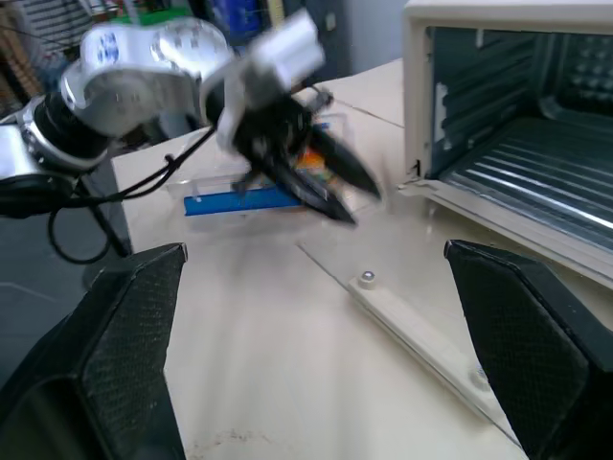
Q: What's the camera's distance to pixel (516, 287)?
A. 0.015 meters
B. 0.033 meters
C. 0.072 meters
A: C
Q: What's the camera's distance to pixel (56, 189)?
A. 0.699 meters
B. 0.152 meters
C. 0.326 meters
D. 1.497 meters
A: C
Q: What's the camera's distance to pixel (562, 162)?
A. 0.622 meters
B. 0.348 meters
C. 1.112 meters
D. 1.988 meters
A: B
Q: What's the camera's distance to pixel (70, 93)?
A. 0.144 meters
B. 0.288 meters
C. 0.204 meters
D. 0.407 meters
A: B
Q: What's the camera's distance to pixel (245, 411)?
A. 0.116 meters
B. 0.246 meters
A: B
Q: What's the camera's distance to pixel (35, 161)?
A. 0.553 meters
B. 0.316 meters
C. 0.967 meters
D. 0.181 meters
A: B
